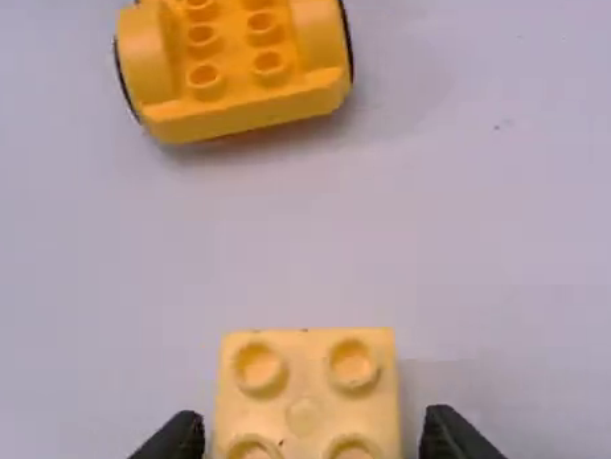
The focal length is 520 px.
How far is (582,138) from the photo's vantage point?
134mm

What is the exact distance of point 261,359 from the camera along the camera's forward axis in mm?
93

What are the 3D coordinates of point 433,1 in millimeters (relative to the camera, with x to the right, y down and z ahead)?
(42, -74, 171)

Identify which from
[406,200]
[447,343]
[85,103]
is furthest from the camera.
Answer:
[85,103]

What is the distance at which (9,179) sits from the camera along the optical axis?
15.3 centimetres

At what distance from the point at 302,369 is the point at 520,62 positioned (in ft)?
0.373

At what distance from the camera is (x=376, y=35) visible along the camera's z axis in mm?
165

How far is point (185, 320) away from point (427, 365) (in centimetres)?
5.6

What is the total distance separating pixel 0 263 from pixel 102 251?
28 millimetres

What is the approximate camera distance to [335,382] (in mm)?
87

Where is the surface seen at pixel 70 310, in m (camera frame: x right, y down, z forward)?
(-0.057, 0.020, 0.127)

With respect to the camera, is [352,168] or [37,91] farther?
[37,91]

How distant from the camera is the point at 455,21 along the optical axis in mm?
164

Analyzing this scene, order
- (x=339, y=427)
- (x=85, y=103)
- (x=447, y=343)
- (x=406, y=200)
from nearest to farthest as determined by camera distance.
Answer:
(x=339, y=427), (x=447, y=343), (x=406, y=200), (x=85, y=103)

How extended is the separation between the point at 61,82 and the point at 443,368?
150 millimetres

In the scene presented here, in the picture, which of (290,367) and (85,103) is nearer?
(290,367)

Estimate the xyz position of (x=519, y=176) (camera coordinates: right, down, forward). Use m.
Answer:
(0.054, -0.013, 0.130)

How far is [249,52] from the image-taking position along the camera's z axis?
5.39 inches

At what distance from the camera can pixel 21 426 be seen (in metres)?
0.112

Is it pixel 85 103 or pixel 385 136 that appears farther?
pixel 85 103

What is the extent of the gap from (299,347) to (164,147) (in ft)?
0.275

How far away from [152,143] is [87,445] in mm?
84

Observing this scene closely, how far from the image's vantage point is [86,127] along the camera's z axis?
0.161 m
